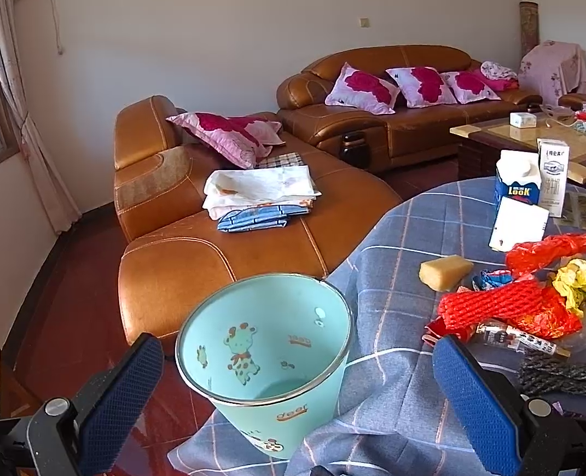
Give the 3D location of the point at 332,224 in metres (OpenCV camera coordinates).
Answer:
(0.121, -0.043, 1.038)

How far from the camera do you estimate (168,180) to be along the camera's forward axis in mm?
1216

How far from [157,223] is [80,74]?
5.921 feet

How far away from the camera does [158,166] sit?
1.24m

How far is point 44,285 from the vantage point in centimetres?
174.5

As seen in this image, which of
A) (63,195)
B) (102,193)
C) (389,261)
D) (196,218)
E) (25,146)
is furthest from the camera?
(102,193)

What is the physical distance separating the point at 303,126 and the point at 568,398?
207.3 cm

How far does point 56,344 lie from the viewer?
1323 millimetres

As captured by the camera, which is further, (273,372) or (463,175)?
(463,175)

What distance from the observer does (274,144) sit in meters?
1.90

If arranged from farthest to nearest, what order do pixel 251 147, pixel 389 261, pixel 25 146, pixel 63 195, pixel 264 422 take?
pixel 63 195, pixel 25 146, pixel 251 147, pixel 389 261, pixel 264 422

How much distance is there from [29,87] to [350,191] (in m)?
2.56

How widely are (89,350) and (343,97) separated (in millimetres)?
2171

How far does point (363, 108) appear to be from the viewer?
2175 millimetres

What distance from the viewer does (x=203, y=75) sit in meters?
2.36

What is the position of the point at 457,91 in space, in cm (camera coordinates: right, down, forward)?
(132.7, -119.8, 232.6)

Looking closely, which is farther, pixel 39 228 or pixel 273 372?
pixel 39 228

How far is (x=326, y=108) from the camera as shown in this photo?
7.088 ft

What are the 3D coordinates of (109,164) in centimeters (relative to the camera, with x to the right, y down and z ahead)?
(-146.1, -59.0, 237.0)

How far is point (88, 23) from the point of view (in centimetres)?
182.7

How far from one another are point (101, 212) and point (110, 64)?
121.0 centimetres

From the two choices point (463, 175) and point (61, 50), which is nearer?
point (463, 175)

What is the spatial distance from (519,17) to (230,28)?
12.238 ft
